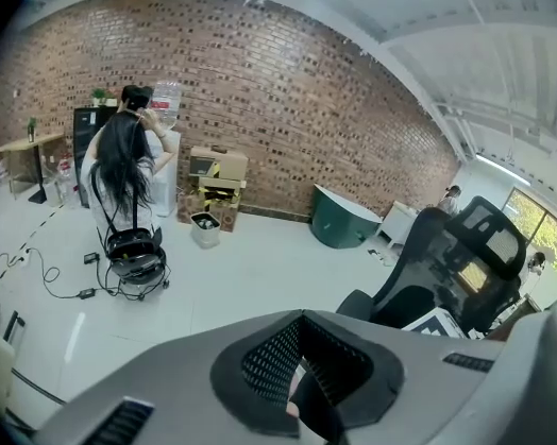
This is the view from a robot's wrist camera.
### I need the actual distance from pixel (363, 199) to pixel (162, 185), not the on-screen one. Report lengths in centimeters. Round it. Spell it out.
Two hundred sixty-six centimetres

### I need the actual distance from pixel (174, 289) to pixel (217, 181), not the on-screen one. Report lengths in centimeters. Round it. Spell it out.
One hundred four centimetres

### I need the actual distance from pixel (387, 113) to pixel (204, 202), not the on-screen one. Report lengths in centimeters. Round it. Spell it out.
Two hundred fifty-one centimetres

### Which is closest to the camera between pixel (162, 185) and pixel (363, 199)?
Pixel (162, 185)

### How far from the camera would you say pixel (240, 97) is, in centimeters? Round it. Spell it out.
One hundred forty-six centimetres

